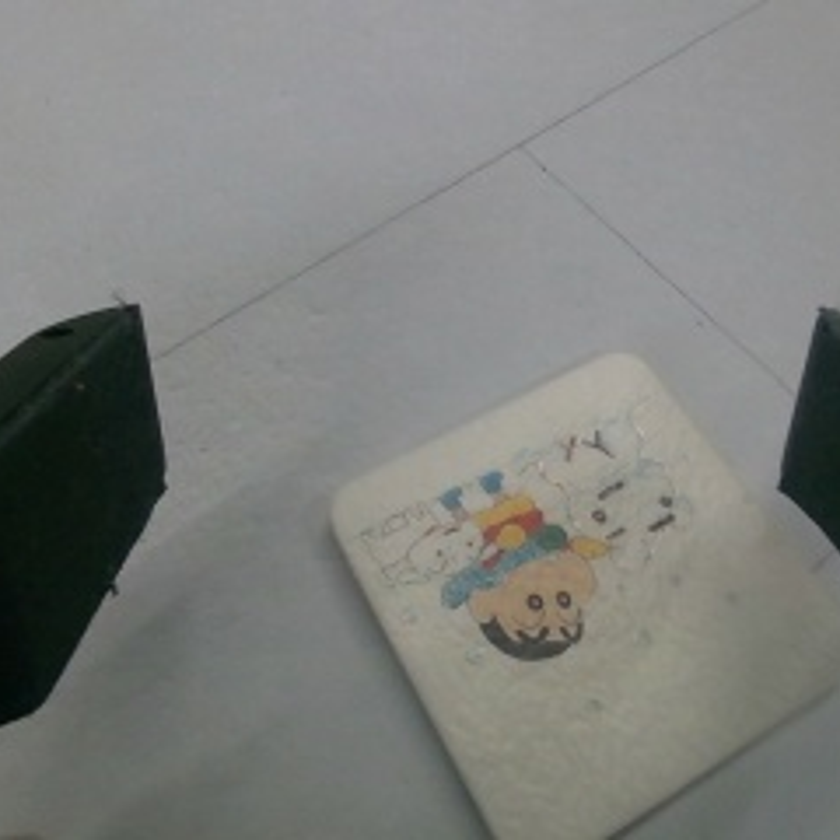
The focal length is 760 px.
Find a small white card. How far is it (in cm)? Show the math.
Position in the image: (617, 628)
Endpoints: (499, 411), (695, 775)
Size in pixels = √((695 - 499)² + (775 - 411)²) = 413 px
Real size ≈ 5.8 cm
Depth = focal length · real size / size in pixels = 760 · 5.8 / 413 = 10.7 cm
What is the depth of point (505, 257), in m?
0.14
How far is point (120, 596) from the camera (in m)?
0.11
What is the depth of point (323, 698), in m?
0.11
